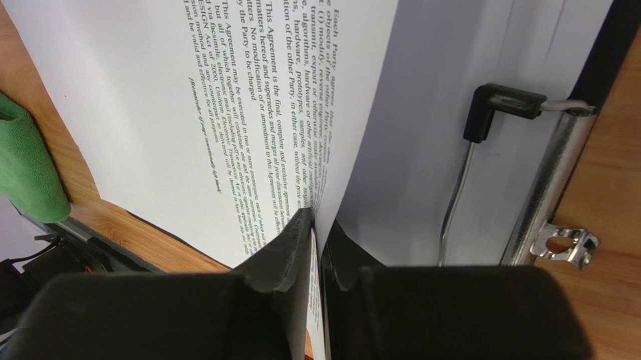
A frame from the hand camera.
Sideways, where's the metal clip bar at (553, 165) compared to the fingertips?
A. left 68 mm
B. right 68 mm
B.
